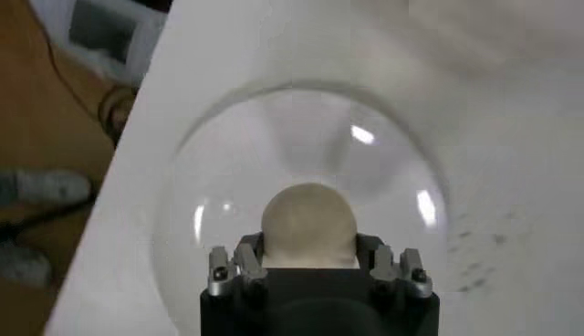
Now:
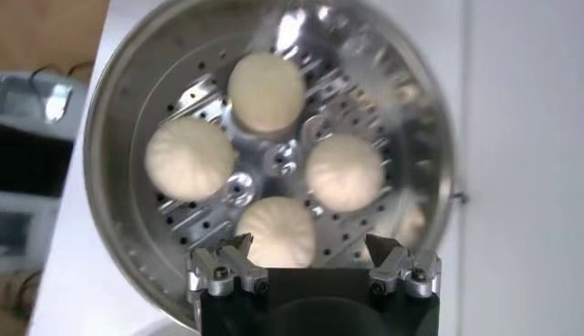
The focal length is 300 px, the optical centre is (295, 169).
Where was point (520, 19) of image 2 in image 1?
out of view
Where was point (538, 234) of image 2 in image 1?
out of view
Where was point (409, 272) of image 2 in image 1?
on the gripper
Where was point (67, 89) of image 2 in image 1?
out of view
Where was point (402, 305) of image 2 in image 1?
on the gripper
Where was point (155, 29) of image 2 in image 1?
out of view
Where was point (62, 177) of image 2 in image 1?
out of view
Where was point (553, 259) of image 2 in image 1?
out of view
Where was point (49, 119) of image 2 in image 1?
out of view
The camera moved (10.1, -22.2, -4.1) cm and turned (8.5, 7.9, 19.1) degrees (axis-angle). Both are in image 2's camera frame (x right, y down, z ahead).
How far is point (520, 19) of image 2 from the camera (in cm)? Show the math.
Same point in image 1: out of view, so can't triangulate
Estimated depth ~ 53.8 cm
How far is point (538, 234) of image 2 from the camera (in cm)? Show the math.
Same point in image 1: out of view, so can't triangulate
Estimated depth ~ 49.6 cm
